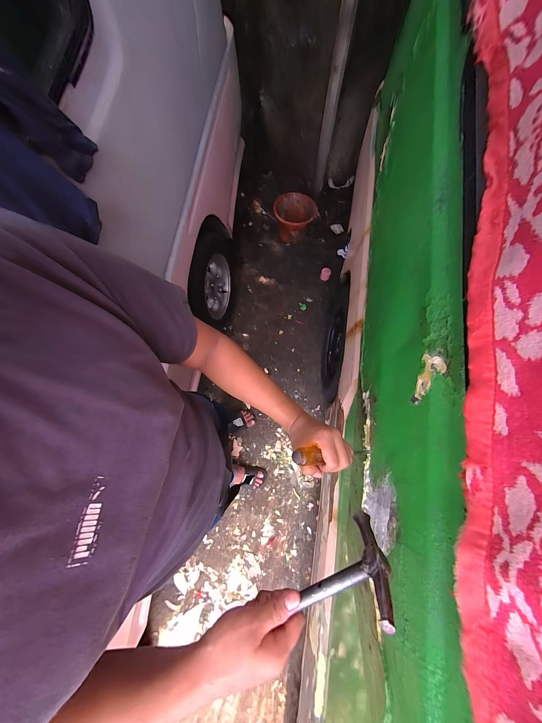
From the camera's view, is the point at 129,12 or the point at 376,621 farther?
the point at 129,12

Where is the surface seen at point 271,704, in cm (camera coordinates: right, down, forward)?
(0.4, 147.5, 100.1)

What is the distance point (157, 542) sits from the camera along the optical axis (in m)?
0.252

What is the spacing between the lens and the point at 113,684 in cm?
23.8

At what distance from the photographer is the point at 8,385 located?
142 mm

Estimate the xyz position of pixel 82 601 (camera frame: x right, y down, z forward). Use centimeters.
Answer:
(-12.9, 16.4, 15.9)

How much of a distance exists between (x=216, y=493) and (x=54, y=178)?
1.954 feet

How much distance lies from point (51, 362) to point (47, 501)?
91mm

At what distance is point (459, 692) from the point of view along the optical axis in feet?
0.784

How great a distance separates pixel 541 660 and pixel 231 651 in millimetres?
259

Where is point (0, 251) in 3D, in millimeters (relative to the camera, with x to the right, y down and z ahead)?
(-185, -75, 160)

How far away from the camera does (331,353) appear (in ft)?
4.084

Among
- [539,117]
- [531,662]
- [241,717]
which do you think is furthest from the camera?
[241,717]

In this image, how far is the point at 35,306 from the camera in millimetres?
169

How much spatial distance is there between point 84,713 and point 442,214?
0.723 m

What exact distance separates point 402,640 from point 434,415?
0.304 meters

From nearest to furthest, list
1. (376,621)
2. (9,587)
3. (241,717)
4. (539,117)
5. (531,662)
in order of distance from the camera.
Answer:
(9,587) < (531,662) < (539,117) < (376,621) < (241,717)

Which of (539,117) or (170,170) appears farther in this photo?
(170,170)

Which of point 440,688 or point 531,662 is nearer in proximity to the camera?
point 531,662

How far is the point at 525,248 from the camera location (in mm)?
220

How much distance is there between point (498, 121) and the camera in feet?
0.920

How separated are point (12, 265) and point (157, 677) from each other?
0.398 metres

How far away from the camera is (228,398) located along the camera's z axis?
1.350 m
